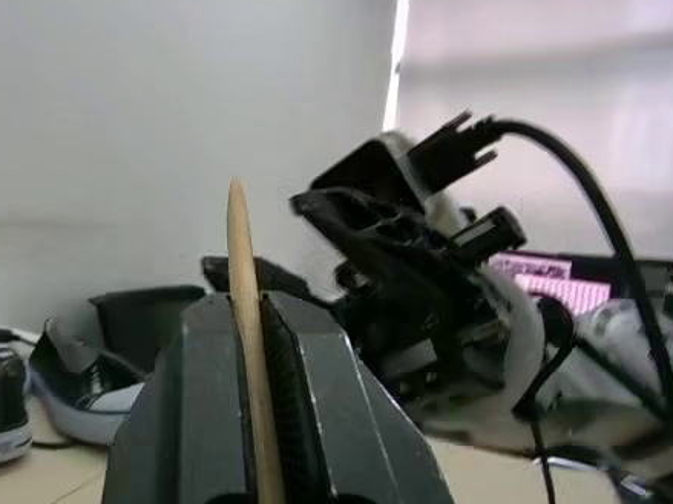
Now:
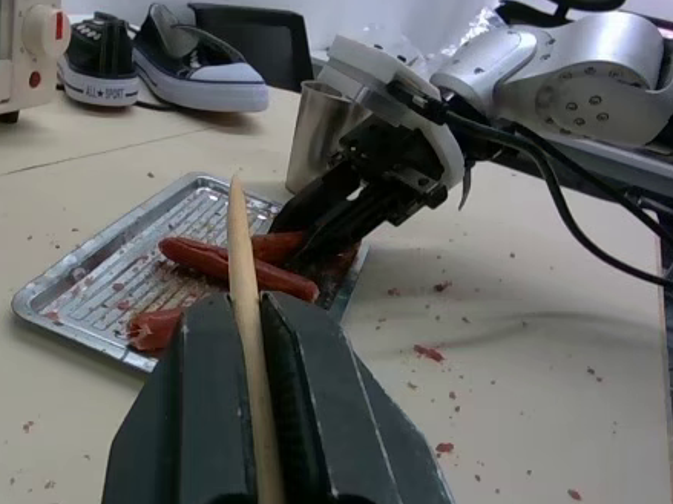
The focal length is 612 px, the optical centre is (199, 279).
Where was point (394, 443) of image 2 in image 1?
on the gripper
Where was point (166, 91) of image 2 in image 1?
[66, 423]
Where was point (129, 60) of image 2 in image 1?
[19, 405]
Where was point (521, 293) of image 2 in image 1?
out of view
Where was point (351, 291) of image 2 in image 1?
out of view
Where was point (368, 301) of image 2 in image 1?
out of view
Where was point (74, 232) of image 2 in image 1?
out of view
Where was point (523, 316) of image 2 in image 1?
out of view
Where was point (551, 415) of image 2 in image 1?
out of view
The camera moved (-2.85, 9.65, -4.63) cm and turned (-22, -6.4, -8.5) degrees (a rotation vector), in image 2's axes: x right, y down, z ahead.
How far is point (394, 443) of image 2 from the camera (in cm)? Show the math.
Match in image 1: it moves with the camera, so can't triangulate
Estimated depth: about 6.5 cm
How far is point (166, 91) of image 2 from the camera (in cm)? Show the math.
Match in image 1: (66, 423)
Lens distortion: small
With the camera's turn undone = (66, 423) rotated by (22, 6.4, 8.5) degrees = (136, 169)
Shift in y = 169 - 91 = 78 px
Pixels from centre = 169 - 279 = -110 px
Depth = (focal length * move down - pixels from centre * move ahead) / shift = (612 * 9.65 - (-110) * (-4.63)) / 78 = (5905.8 - 509.3) / 78 = 5396.5 / 78 = 69.2 cm
